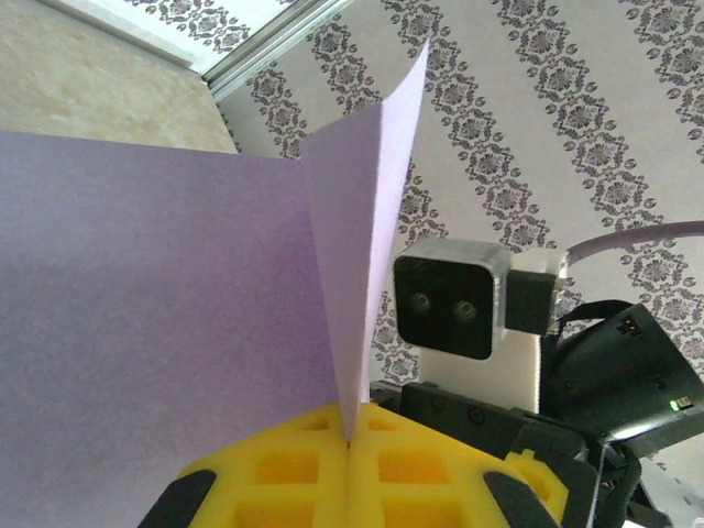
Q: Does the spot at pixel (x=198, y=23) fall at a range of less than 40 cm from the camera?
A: no
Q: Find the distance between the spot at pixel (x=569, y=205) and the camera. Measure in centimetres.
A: ~61.6 cm
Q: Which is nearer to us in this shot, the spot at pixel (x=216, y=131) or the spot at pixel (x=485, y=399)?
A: the spot at pixel (x=485, y=399)
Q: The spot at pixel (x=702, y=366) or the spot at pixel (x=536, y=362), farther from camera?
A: the spot at pixel (x=702, y=366)
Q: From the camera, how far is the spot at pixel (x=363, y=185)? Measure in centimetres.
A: ~7.0 cm
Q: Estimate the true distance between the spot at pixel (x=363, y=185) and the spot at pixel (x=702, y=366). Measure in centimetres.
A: ~70.6 cm
